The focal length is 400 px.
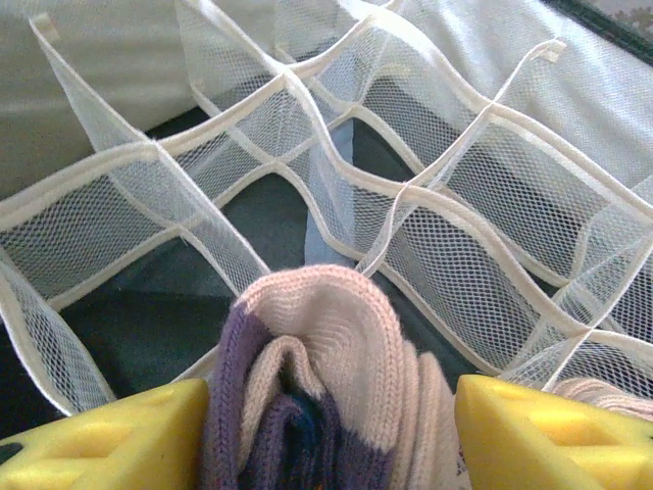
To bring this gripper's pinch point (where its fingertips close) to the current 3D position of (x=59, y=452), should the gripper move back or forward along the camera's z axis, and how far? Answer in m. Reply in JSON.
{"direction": "back", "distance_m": 0.030}

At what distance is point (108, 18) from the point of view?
0.175 metres

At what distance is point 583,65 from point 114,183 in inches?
8.73

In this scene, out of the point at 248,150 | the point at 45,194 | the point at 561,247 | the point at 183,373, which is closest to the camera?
the point at 45,194

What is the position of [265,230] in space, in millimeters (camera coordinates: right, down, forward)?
(-35, -8, 217)

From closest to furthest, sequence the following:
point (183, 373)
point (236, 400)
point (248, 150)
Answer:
point (236, 400) → point (183, 373) → point (248, 150)

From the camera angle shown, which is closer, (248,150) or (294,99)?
(294,99)

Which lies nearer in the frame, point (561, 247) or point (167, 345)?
point (167, 345)

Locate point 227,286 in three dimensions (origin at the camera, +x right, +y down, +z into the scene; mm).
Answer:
(-51, 21, 199)

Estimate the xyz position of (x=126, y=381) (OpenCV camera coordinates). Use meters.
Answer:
(-0.089, 0.059, 0.172)

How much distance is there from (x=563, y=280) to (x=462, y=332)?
2.98 inches

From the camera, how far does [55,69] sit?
0.552 feet

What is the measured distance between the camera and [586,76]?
196 millimetres

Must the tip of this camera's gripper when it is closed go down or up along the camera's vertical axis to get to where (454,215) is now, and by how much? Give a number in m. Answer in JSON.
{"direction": "up", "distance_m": 0.047}

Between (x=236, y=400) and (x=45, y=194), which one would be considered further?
(x=45, y=194)

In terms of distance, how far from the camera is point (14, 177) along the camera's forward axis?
0.195m

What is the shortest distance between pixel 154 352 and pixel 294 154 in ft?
0.411

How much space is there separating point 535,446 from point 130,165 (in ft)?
0.474

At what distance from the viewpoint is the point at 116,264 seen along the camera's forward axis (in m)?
0.189

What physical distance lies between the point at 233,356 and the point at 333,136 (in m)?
0.203

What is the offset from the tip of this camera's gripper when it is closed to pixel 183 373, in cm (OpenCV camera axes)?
(-6.5, 2.0, 8.0)

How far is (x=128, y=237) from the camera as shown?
0.591ft

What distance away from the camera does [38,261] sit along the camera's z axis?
15.1cm

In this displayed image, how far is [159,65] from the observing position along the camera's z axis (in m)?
0.211

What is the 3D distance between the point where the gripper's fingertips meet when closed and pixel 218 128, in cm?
11.6

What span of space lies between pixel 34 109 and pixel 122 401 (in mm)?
166

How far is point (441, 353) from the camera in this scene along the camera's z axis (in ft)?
0.652
